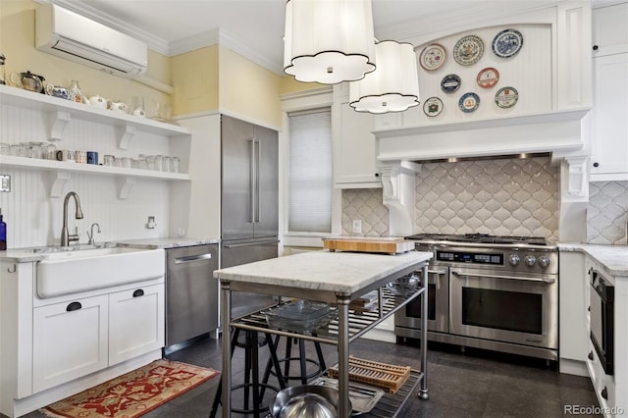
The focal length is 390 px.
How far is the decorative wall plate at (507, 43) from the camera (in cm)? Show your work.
Endpoints: (491, 43), (523, 43)
Real size: about 26.7 cm
Size in pixels = 523 - 491 = 32 px
Distance = focal length * real size / size in pixels = 390 * 26.7 / 32 = 325.4 cm
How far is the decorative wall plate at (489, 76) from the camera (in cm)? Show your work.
Endpoints: (476, 77), (499, 77)
Real size: about 19.8 cm
Size in pixels = 499 - 476 = 23 px
Distance = focal length * real size / size in pixels = 390 * 19.8 / 23 = 335.7 cm
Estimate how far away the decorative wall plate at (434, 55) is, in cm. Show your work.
Endpoints: (433, 43), (433, 71)
Real size: about 25.9 cm
Size in pixels = 71 - 43 = 28 px
Distance = focal length * real size / size in pixels = 390 * 25.9 / 28 = 360.8 cm
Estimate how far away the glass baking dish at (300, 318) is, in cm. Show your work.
Endpoints: (265, 315), (335, 315)
Real size: about 31.9 cm
Size in pixels = 335 - 265 = 70 px
Distance = focal length * real size / size in pixels = 390 * 31.9 / 70 = 177.7 cm
